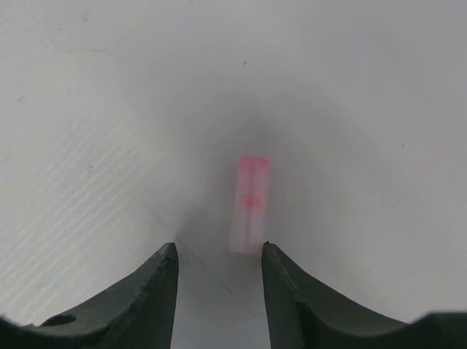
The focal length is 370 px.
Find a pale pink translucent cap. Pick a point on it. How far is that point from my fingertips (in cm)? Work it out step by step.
Where the fingertips would meet: at (221, 249), depth ≈ 14.9 cm
Pale pink translucent cap: at (250, 205), depth ≈ 15.6 cm
Ahead = object depth - fingertip depth = 15.6 - 14.9 = 0.7 cm
Right of the fingertips ≈ 1.2 cm
Down from the fingertips ≈ -1.8 cm
Total distance = √(ahead² + right² + down²) = √(0.7² + 1.2² + (-1.8)²) = 2.3 cm
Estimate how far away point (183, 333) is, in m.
0.15
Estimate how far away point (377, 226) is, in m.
0.16
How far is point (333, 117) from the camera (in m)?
0.16
